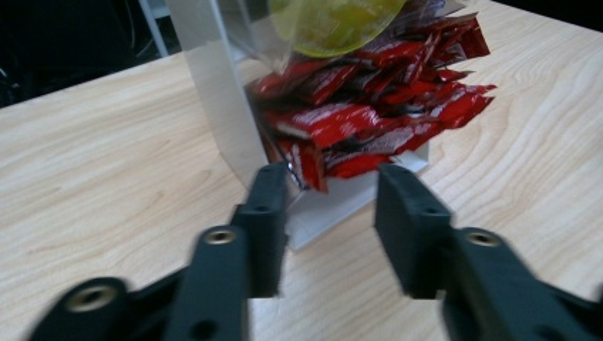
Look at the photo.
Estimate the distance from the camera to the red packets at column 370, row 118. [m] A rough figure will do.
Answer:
0.14 meters.
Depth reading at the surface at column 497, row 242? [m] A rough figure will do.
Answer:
0.07 meters.
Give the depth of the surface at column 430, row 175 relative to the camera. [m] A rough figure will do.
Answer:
0.25 meters.
